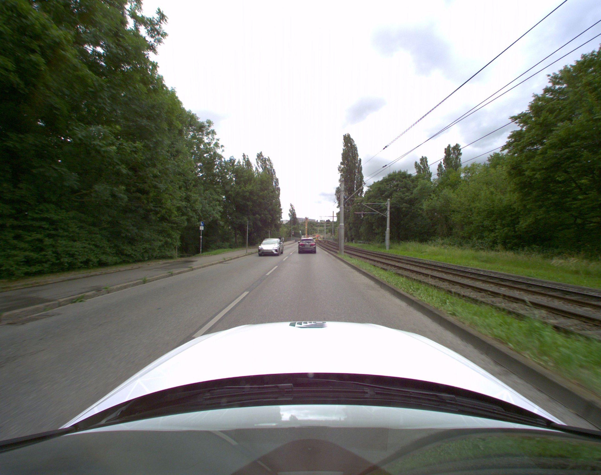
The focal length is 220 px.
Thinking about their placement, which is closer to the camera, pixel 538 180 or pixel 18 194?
pixel 18 194

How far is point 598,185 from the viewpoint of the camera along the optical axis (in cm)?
1242

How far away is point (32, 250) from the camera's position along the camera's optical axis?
7346 mm

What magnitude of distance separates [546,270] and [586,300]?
5.48 metres

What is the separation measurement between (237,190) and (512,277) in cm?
2612

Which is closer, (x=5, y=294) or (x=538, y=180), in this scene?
(x=5, y=294)

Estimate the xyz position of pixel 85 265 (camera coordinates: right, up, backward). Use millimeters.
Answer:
(-8968, -1174, -9183)

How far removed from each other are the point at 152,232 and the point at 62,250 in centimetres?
510

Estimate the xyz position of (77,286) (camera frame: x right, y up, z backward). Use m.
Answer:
(-6.76, -1.47, -6.70)

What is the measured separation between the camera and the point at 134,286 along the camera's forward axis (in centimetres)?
740

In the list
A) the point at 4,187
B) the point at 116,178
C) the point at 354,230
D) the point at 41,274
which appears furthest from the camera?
the point at 354,230

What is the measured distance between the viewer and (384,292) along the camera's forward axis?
6.16 m

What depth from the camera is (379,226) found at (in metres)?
46.0

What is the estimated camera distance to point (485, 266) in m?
15.0

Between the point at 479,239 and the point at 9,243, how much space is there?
99.9 feet

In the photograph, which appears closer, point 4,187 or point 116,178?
point 4,187

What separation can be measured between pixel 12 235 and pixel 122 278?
10.4 ft

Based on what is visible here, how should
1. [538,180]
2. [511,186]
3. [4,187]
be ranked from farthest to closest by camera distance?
1. [511,186]
2. [538,180]
3. [4,187]

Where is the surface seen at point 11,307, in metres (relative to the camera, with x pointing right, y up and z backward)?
(-6.16, -1.48, -4.72)

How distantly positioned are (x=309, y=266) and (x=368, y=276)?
4.00 m

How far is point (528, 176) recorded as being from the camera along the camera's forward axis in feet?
53.7

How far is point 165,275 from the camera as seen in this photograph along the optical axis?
29.3 ft

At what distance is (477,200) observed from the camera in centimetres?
2363
